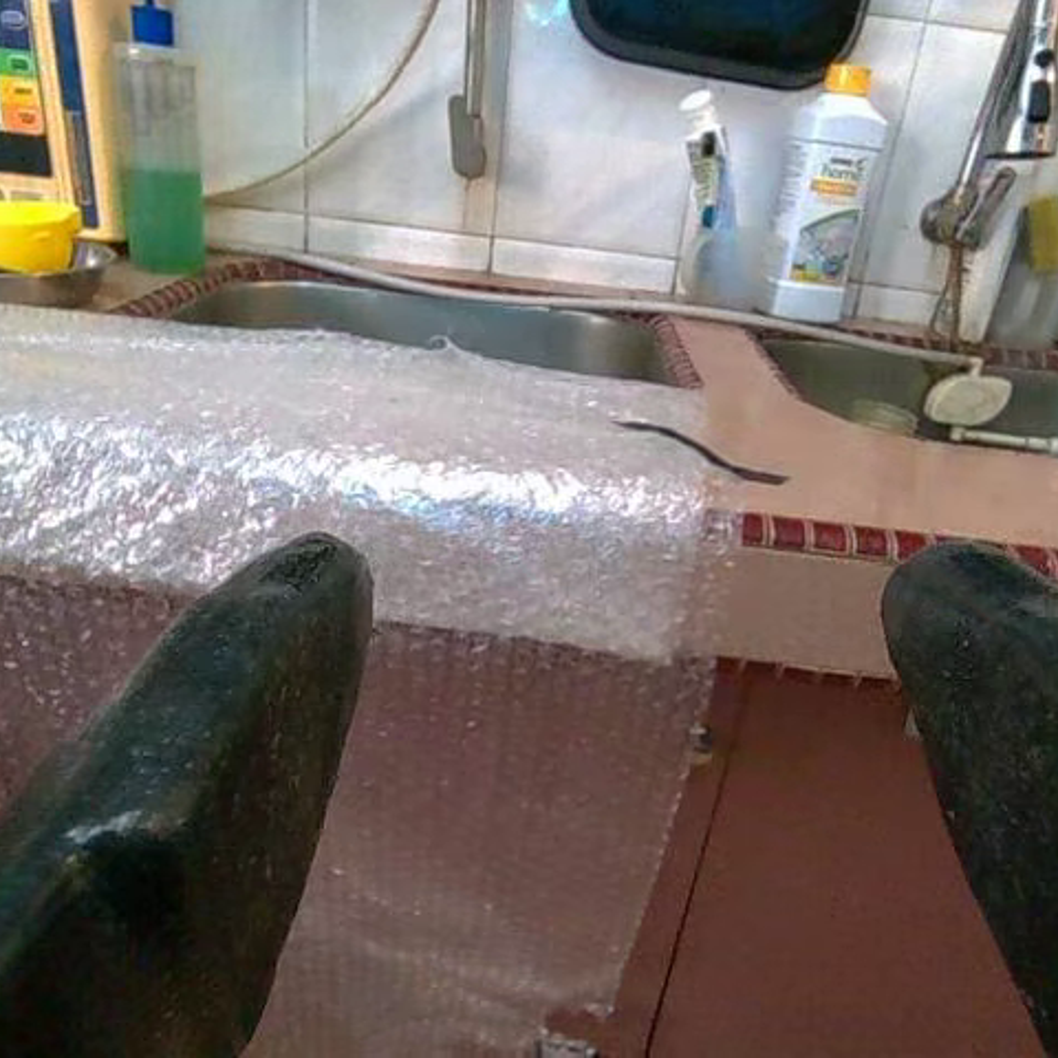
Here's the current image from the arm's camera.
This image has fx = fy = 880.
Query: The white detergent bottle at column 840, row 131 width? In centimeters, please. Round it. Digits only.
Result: 8
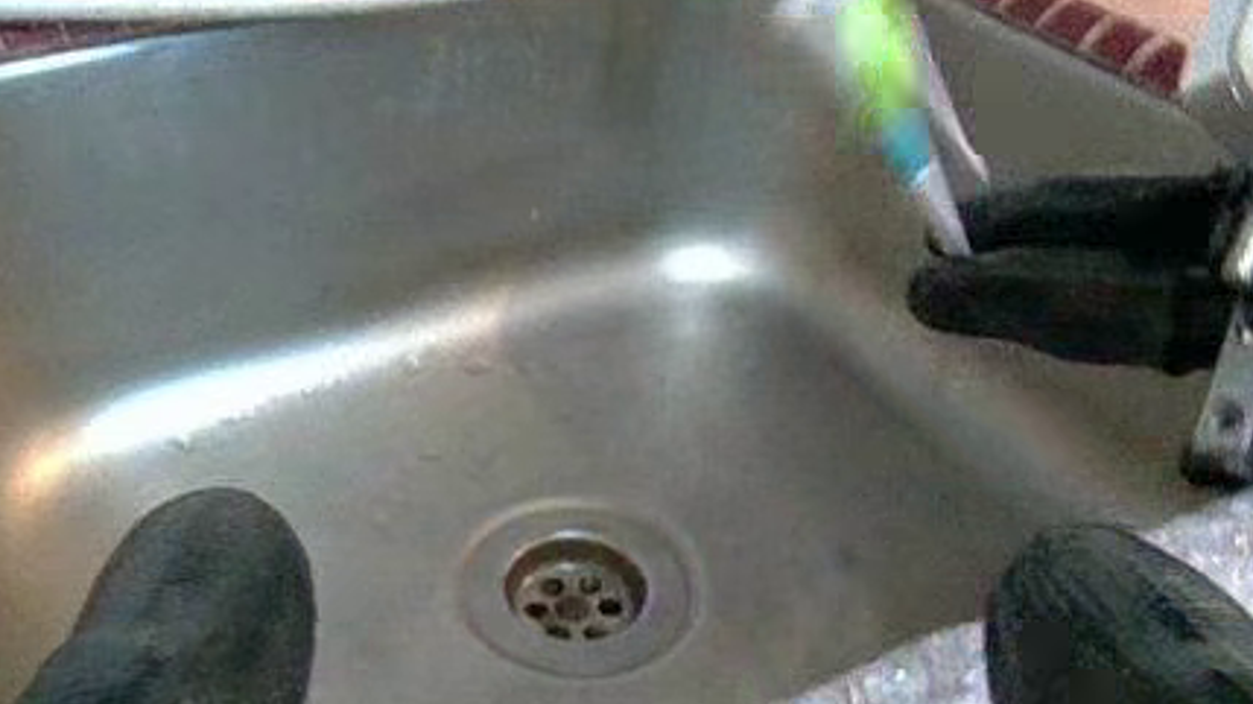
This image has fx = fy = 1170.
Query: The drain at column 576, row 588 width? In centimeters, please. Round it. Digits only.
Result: 8
